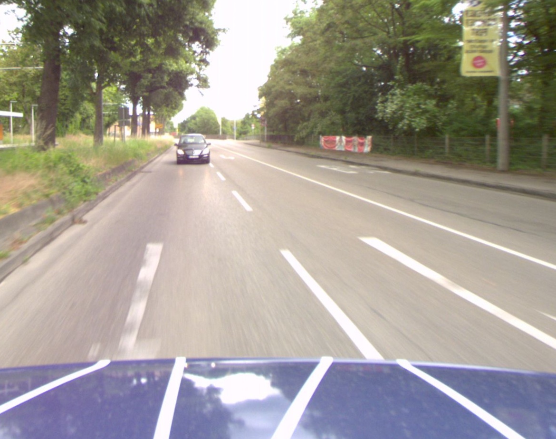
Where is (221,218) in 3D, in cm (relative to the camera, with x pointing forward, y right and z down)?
(870, -117, -3)

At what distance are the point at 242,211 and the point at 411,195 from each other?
5.37 m

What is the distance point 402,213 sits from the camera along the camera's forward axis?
9.66 meters

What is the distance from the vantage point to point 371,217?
353 inches

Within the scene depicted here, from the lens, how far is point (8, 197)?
20.9 ft

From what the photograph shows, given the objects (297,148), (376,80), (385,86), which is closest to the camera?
(385,86)

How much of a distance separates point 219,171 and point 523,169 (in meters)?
10.6

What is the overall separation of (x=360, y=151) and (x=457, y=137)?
30.5 ft

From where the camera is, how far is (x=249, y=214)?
9.00m

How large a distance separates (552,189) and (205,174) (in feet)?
35.3

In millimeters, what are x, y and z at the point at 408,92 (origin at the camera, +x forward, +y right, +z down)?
(25095, 6892, -7079)

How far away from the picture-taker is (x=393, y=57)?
27.9m

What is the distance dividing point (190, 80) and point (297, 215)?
1188 inches

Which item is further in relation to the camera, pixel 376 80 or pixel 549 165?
pixel 376 80

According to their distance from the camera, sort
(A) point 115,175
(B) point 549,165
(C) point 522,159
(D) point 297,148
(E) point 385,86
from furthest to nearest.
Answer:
1. (D) point 297,148
2. (E) point 385,86
3. (C) point 522,159
4. (B) point 549,165
5. (A) point 115,175

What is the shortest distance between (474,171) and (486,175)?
1033 millimetres

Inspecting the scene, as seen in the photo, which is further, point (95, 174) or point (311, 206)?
point (95, 174)

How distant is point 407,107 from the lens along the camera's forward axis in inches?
809

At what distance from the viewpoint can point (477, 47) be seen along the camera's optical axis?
52.3 ft

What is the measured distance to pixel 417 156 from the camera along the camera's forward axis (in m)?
22.5

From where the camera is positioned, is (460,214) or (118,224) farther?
(460,214)

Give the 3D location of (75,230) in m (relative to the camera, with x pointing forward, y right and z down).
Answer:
(7.29, -3.61, 0.25)

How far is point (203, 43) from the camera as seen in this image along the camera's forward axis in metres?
14.7
